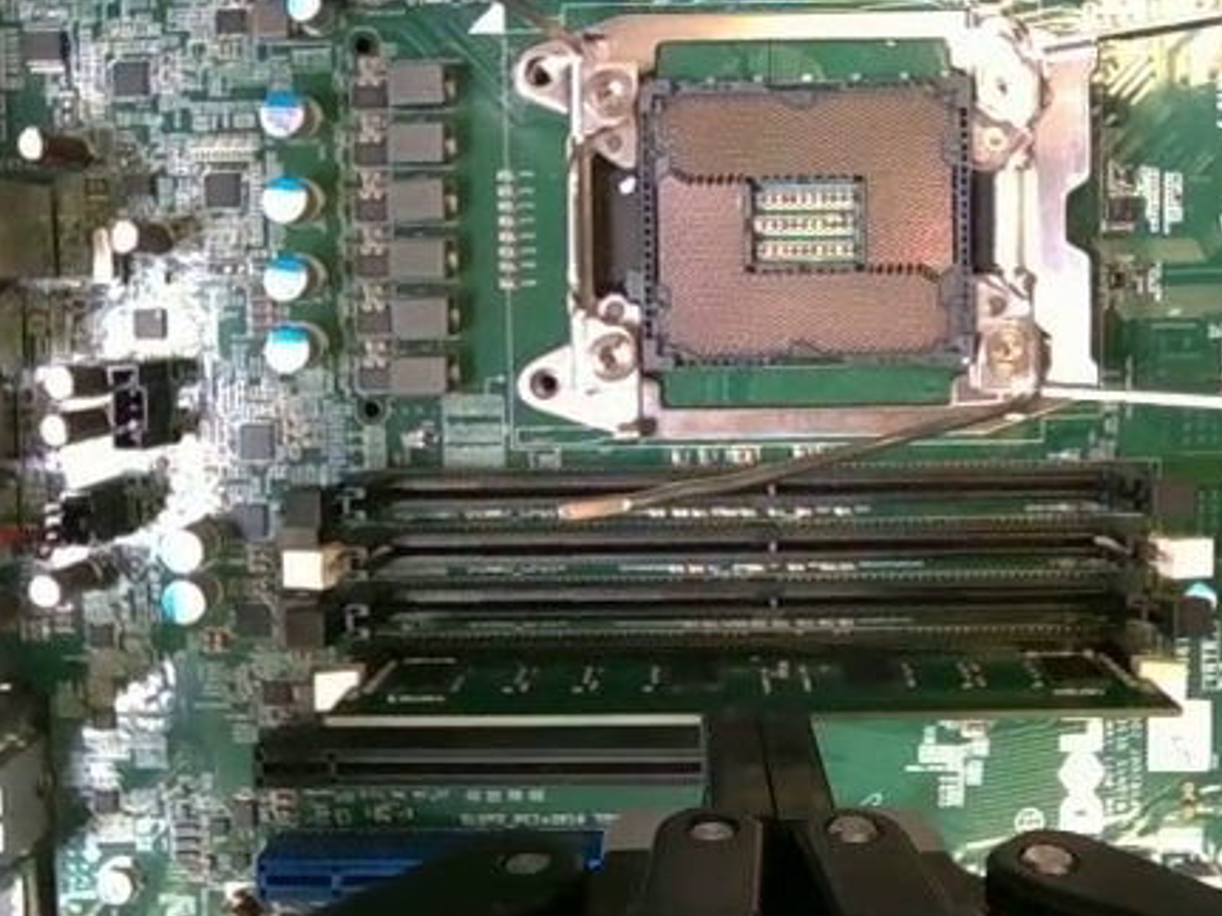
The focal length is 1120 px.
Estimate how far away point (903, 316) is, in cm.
20.0
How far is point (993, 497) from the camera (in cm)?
20.1
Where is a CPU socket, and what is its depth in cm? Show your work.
Position in the image: (871, 222)
Opposite edges: (572, 227), (1065, 222)
Apparent span = sqrt((1065 - 572)^2 + (227 - 222)^2) = 493 px
Real span: about 8.6 cm
Depth = focal length * real span / apparent span = 1120 * 8.6 / 493 = 19.5 cm
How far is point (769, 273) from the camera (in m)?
0.20
